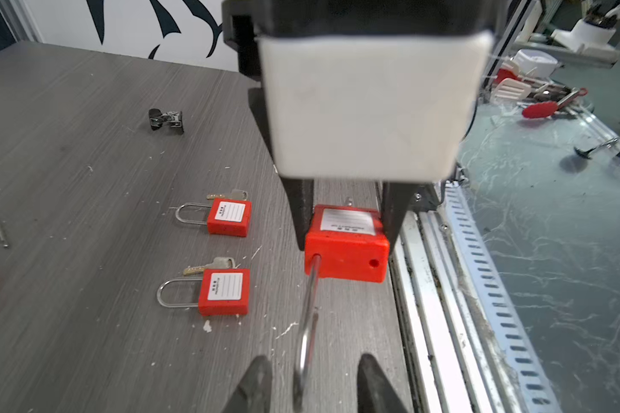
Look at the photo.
For the red padlock, the width is 3.8 centimeters.
In the real scene, the red padlock near (346, 259) and the tabletop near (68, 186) are separated by 39.8 centimeters, point to point.
The camera sees the tabletop at a depth of 36.0 centimeters.
